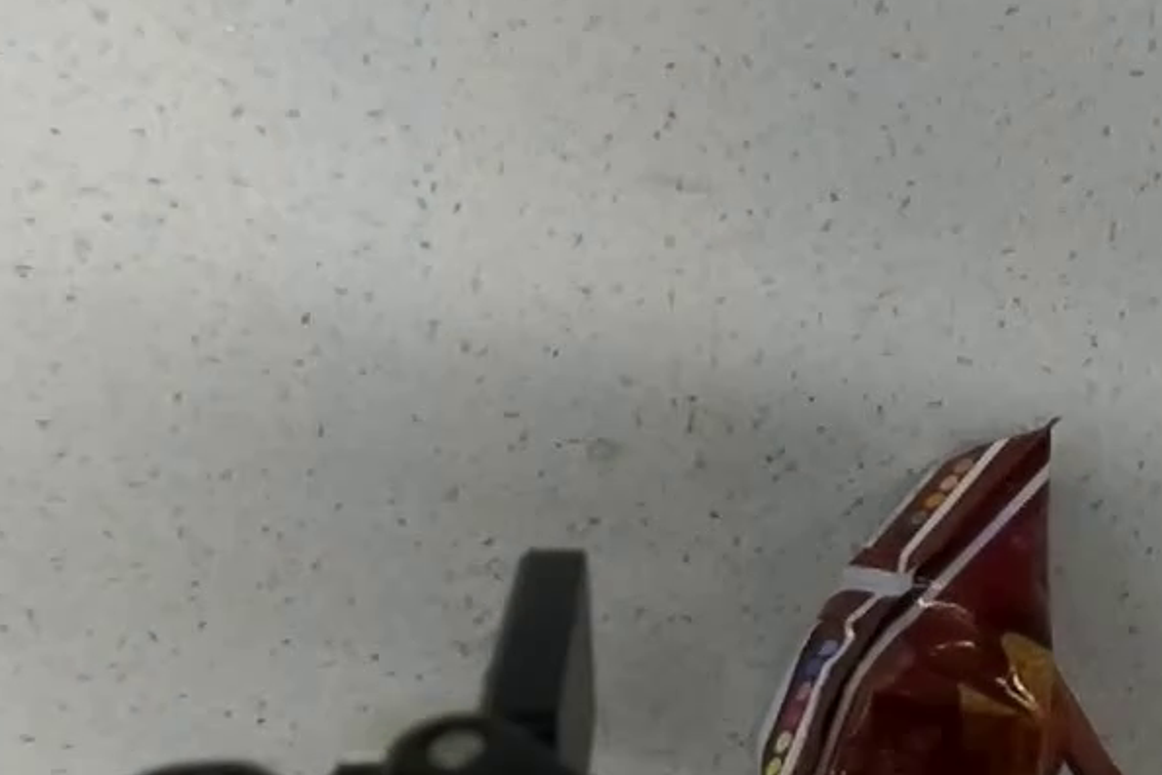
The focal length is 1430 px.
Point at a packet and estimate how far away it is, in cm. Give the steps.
Location: (934, 727)
Endpoints: (765, 722), (1055, 656)
Size in pixels = √((1055 − 765)² + (722 − 656)²) = 297 px
Actual size ≈ 7.0 cm
Distance from the camera = focal length × actual size ÷ size in pixels = 1430 × 7.0 ÷ 297 = 33.7 cm
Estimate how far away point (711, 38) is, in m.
0.340
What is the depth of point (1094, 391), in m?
0.384
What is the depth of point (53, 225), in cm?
33.3
